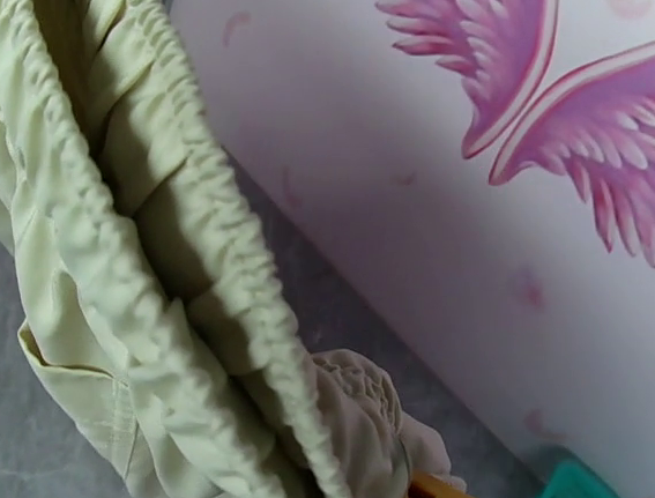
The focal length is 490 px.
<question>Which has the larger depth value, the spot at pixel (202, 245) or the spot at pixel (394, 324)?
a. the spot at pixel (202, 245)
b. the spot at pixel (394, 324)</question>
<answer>b.</answer>
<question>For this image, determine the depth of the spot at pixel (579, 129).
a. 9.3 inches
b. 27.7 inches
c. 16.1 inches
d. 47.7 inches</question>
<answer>c.</answer>
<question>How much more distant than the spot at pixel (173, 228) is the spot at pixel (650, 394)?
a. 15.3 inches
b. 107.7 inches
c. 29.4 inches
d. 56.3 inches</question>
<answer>a.</answer>
